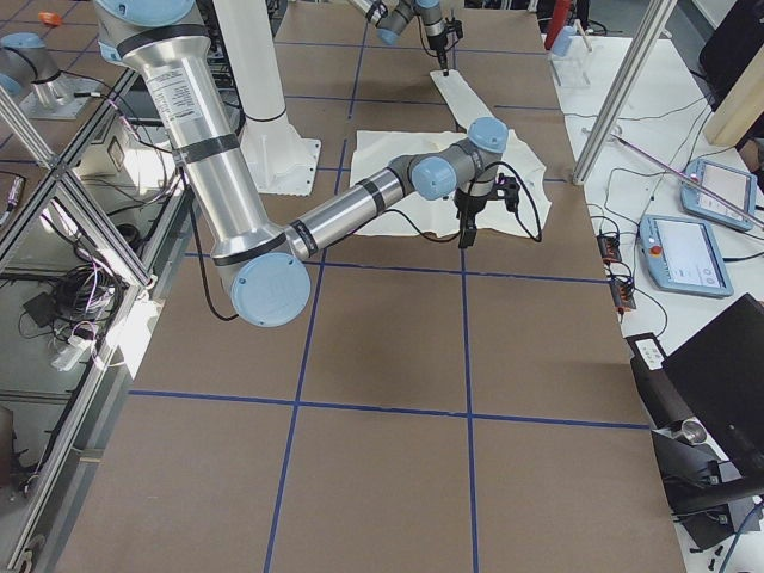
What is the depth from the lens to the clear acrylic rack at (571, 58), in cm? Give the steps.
Edges: (571, 30), (571, 86)
Real size ≈ 23.8 cm
Size in the image = 86 − 30 = 56 px
Focal length ≈ 440 px
Distance = focal length × real size ÷ size in the image = 440 × 23.8 ÷ 56 = 187.0 cm
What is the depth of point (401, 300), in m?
1.184
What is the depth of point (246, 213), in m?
0.634
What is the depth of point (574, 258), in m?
1.265
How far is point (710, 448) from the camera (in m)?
1.047
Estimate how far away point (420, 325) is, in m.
1.142
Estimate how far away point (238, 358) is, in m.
1.086
